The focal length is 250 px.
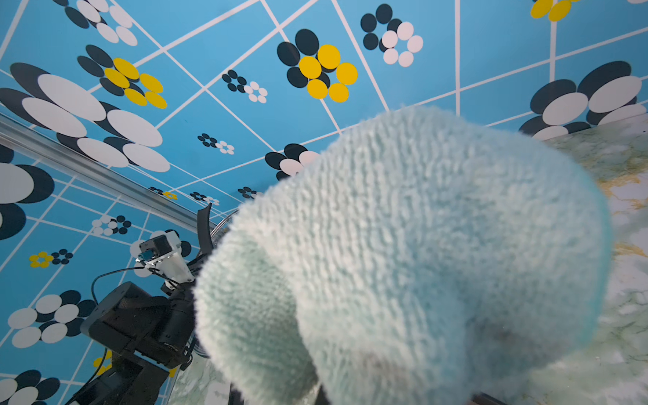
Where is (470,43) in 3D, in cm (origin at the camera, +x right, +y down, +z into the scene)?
(19.2, -19.3, 30.4)

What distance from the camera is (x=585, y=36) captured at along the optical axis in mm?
270

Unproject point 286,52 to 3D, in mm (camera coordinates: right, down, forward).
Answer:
(-52, -201, 361)

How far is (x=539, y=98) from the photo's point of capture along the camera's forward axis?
0.340 m

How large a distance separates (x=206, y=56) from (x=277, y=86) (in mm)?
108

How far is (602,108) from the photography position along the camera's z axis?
33.2cm

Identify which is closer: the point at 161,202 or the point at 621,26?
the point at 621,26

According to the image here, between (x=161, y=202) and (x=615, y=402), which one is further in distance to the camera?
(x=161, y=202)

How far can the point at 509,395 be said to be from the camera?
28.1cm

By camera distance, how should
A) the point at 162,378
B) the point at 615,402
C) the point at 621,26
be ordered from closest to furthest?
the point at 615,402, the point at 621,26, the point at 162,378

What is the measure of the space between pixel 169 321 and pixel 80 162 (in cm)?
50.2

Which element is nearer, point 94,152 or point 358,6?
point 358,6

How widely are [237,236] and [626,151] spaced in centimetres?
53.4

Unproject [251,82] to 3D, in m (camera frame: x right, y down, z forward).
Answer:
(-0.114, -0.182, 0.411)

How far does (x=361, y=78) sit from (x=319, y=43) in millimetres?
75

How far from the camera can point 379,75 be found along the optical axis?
0.361 m

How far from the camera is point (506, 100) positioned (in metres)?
0.353

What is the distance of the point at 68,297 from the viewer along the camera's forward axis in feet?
1.988

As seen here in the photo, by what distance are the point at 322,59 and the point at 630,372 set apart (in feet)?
1.675

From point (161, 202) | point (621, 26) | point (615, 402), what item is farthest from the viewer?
point (161, 202)

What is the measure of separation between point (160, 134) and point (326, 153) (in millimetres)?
605

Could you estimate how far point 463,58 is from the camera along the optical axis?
1.048 feet

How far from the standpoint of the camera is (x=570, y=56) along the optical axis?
0.949 ft
